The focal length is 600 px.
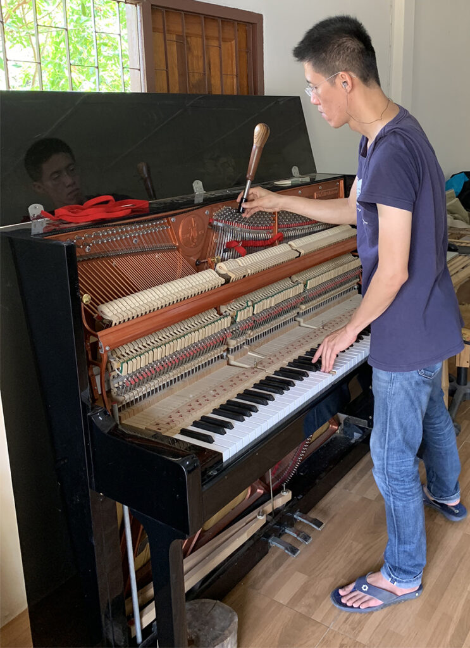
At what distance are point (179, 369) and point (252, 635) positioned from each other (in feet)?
3.25

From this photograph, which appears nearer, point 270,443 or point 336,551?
point 270,443

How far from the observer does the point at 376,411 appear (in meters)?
2.03

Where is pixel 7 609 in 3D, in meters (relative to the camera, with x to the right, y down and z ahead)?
(-0.78, 0.99, 2.08)

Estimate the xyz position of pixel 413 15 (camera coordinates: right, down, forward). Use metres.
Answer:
(1.35, -2.33, 4.55)

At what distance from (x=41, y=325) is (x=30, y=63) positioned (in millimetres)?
1238

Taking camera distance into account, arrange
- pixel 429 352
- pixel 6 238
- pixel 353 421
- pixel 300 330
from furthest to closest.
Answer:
pixel 353 421, pixel 300 330, pixel 429 352, pixel 6 238

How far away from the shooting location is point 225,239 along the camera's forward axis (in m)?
2.09

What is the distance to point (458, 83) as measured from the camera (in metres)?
5.88

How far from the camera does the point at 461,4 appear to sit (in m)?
5.67

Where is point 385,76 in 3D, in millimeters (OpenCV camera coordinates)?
(1113, -1825, 4453)

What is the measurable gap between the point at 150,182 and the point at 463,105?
5.07 m

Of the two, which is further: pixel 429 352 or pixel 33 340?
pixel 429 352

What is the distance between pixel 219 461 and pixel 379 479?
78 centimetres

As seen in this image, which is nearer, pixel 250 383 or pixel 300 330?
pixel 250 383

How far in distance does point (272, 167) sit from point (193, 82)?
0.56m

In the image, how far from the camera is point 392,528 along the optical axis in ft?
6.84

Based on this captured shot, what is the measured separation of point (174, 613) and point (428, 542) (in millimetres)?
1325

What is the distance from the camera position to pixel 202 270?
198 cm

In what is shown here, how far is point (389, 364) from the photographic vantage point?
1.91 metres

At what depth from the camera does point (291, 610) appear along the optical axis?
2.17 meters

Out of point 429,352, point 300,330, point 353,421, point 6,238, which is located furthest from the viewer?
point 353,421

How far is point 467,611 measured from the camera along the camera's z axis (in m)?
2.11
